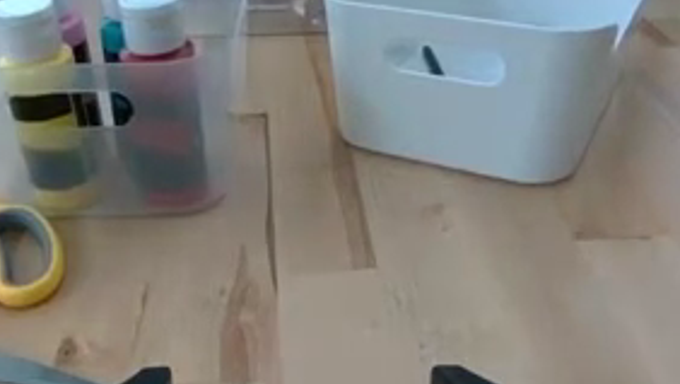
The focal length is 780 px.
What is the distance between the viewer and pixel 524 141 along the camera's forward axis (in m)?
0.378

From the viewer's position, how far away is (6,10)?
12.69 inches

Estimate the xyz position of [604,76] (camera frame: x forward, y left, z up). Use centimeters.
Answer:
(36.9, -11.5, 5.0)

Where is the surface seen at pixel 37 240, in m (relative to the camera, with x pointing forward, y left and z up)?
(0.354, 0.143, -0.022)

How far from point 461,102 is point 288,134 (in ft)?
0.352

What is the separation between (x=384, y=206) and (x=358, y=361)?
0.106 metres

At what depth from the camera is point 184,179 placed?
1.236 feet

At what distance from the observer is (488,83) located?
0.376 metres

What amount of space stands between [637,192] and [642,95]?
0.349 feet

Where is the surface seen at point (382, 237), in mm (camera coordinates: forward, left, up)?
(360, -18, -21)

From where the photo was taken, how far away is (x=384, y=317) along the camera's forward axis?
12.31 inches

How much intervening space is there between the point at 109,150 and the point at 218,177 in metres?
0.055

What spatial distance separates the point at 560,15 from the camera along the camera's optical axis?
524mm

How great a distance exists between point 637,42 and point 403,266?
0.937 ft

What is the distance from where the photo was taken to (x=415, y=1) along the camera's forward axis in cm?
50.1

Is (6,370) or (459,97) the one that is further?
(459,97)

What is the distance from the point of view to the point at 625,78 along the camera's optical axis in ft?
1.624

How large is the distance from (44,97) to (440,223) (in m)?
0.188

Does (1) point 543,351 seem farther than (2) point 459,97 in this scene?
No

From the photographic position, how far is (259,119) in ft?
1.507
